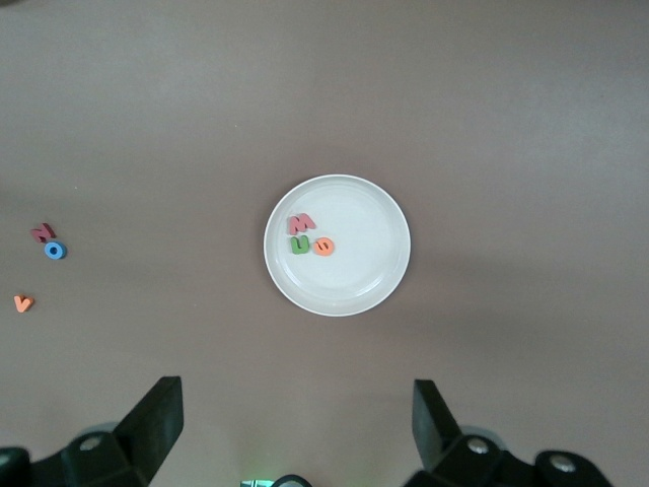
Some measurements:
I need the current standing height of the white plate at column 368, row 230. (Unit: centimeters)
1.8 cm
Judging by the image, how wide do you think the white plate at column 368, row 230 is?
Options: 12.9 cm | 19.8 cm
19.8 cm
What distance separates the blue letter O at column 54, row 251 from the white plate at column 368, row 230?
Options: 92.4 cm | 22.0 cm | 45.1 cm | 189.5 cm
45.1 cm
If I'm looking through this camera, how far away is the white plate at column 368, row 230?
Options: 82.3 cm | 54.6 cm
54.6 cm
